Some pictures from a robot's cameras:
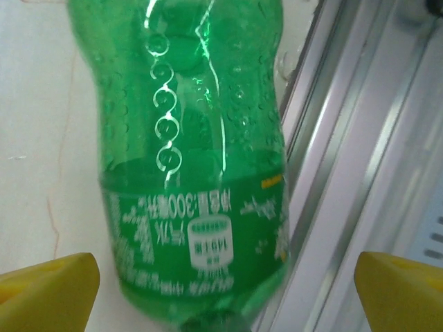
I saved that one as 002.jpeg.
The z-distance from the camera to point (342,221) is 5.7 inches.
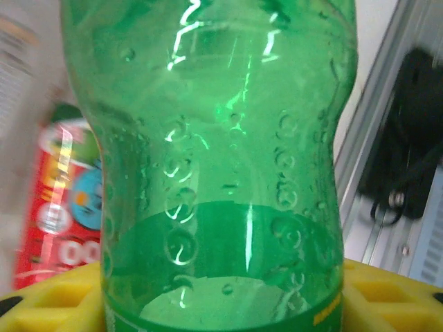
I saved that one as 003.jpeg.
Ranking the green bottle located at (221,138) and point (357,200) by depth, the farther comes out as point (357,200).
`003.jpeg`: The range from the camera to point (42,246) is 6.1 inches.
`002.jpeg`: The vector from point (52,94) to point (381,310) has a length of 5.4 inches.
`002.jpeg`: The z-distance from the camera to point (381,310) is 3.2 inches.
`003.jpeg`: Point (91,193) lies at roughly 6.6 inches from the camera.
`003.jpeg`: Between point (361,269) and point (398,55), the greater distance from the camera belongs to point (398,55).
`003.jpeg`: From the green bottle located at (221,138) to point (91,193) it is 5.7 inches.
